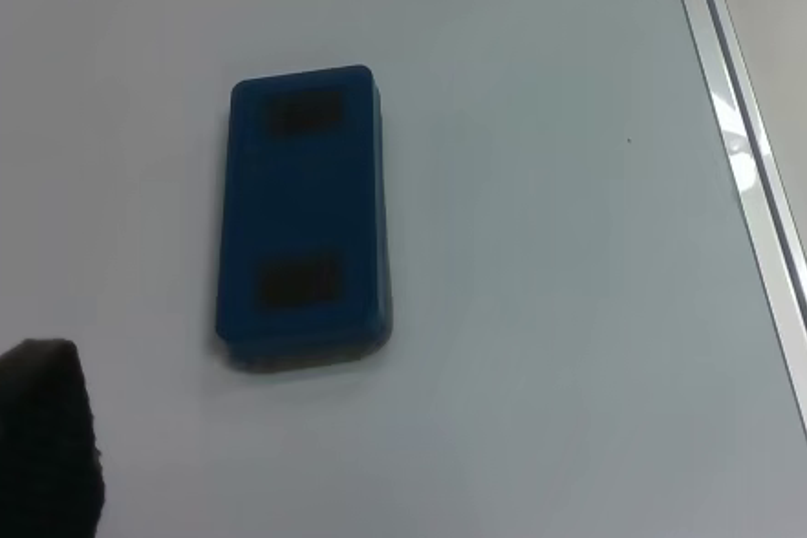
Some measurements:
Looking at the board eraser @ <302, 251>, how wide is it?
5.6 cm
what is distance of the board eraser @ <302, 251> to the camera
38.2 cm
